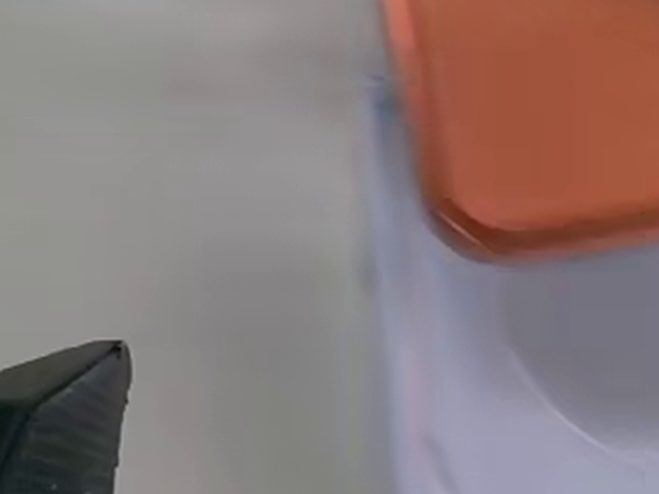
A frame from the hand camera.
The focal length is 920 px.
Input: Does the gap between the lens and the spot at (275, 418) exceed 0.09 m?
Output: yes
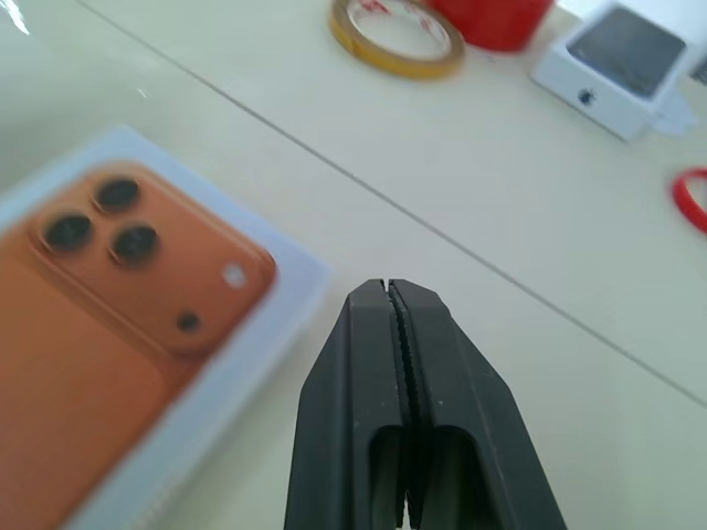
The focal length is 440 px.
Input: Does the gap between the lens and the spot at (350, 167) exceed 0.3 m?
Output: no
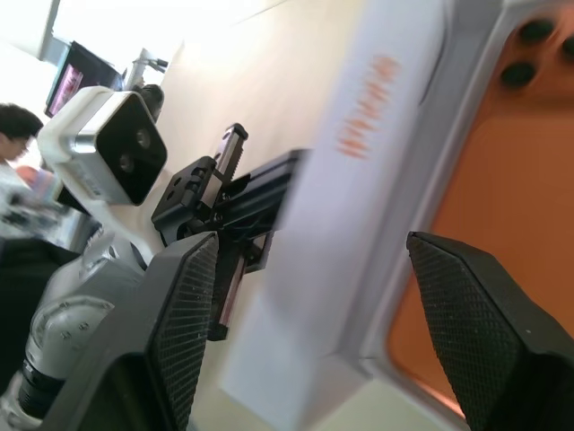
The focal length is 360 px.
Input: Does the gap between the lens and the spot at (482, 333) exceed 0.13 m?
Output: no
